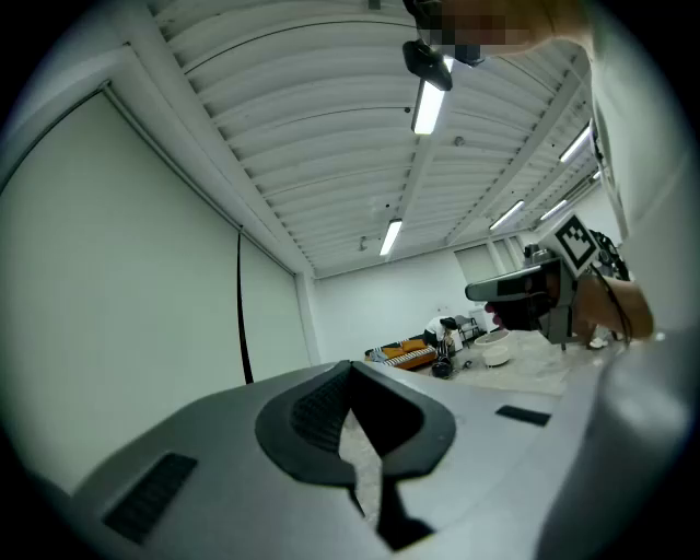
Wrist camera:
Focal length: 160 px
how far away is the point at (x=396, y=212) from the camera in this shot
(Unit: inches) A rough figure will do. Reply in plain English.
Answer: The distance from the camera to the point at (x=396, y=212) is 112 in.
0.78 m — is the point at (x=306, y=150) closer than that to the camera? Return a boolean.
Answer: False
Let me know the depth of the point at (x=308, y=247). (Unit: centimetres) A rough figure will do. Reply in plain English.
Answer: The distance between the lens and the point at (x=308, y=247) is 327 cm.
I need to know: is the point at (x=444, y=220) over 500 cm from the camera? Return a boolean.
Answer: False
